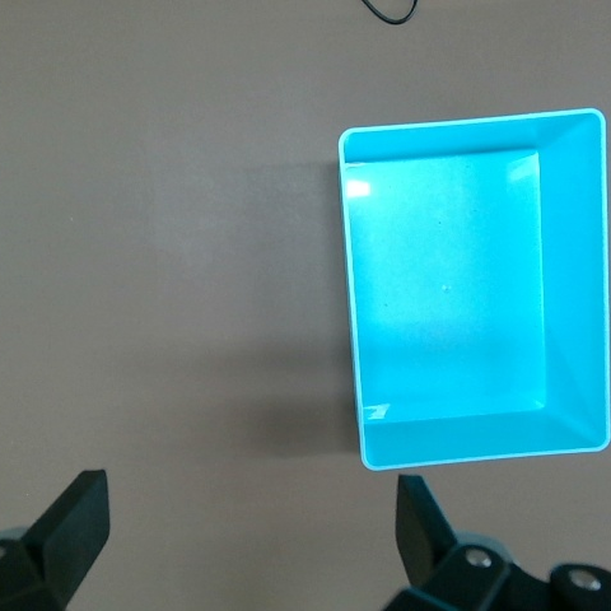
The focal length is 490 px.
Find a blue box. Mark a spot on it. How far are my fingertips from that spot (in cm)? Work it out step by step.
Where the fingertips would meet: pixel (257, 486), depth ≈ 16.4 cm
Blue box: pixel (477, 260), depth ≈ 55.0 cm
Forward = object depth − fingertip depth = 55.0 − 16.4 = 38.6 cm
Right of the fingertips ≈ 22.1 cm
Down from the fingertips ≈ -11.3 cm
Straight-line distance = √(forward² + right² + down²) = √(38.6² + 22.1² + (-11.3)²) = 45.9 cm
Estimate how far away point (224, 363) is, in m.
0.559
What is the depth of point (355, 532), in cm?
58.1
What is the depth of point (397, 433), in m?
0.540
